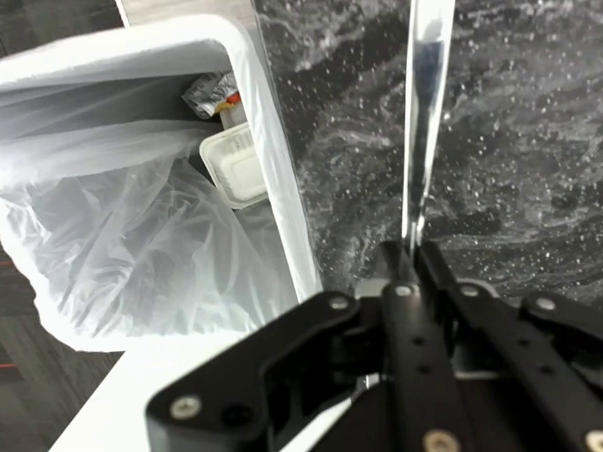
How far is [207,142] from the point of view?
2.835 ft

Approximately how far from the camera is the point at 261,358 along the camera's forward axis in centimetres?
9.9

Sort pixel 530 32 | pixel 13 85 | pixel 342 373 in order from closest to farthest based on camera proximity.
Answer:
1. pixel 342 373
2. pixel 530 32
3. pixel 13 85

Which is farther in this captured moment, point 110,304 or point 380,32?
point 110,304

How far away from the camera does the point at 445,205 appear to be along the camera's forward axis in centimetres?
28.3

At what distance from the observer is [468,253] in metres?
0.294

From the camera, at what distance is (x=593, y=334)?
0.342 ft

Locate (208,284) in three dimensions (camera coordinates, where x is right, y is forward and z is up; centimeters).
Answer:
(-12.6, 63.8, -8.0)

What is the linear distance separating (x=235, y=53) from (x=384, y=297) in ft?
1.160

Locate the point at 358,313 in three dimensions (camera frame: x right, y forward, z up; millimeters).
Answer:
(15, 123, -24)

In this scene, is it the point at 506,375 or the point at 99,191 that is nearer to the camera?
the point at 506,375

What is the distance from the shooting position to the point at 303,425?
112mm

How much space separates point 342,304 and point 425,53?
8.0 centimetres

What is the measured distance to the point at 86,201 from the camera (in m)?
0.665

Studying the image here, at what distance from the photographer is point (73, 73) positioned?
0.488 m

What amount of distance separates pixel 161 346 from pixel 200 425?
58.2cm

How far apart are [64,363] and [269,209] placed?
142.0 centimetres
